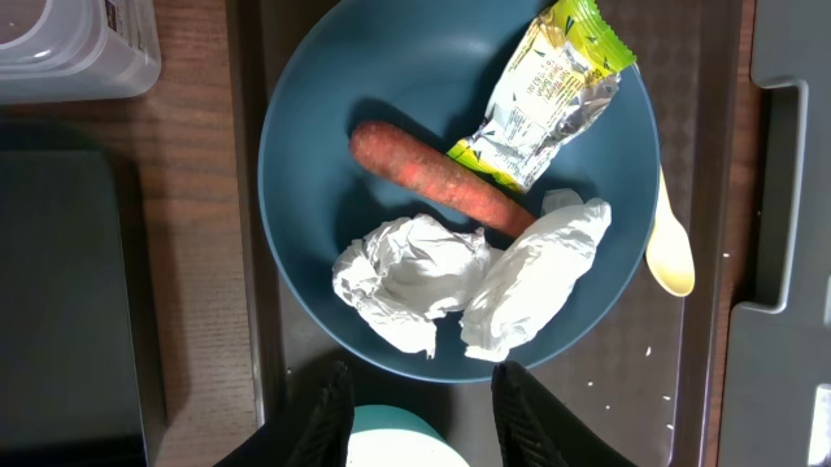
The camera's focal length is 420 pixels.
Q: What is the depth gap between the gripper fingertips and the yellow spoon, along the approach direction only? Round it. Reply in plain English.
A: The yellow spoon is 0.17 m ahead.
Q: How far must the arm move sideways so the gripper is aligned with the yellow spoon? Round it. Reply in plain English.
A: Around 0.17 m to the right.
